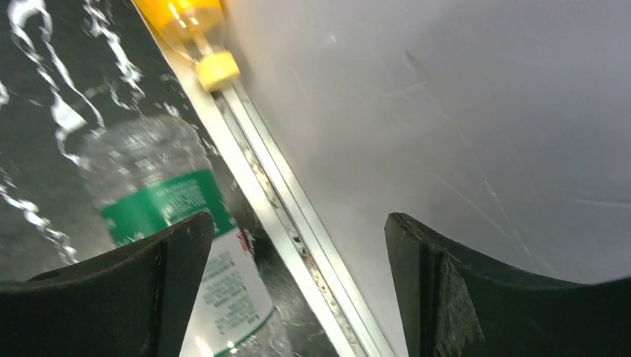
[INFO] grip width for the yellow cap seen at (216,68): 29 mm
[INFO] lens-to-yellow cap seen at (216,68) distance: 229 mm
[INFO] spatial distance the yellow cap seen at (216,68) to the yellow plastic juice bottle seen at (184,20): 36 mm
